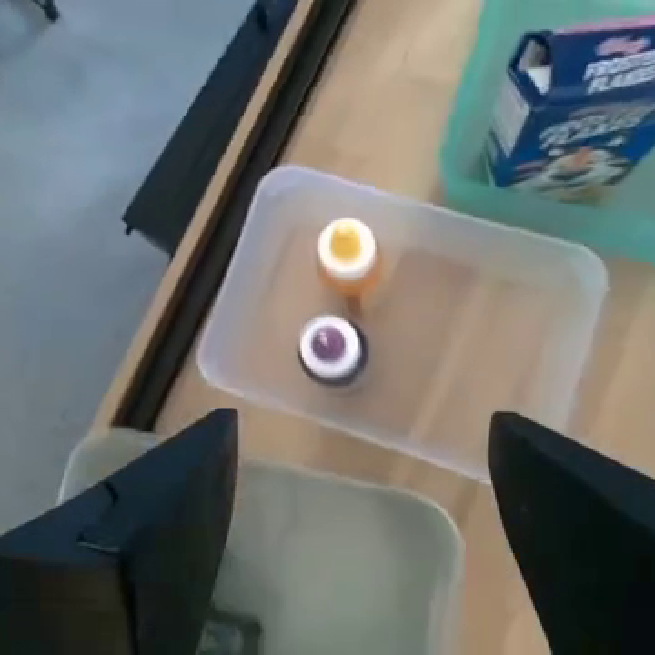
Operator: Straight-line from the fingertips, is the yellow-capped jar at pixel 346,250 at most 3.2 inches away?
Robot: no
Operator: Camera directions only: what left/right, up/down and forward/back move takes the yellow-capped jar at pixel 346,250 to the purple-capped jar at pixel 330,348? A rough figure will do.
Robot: 0 inches to the left, then 2 inches down, then 0 inches back
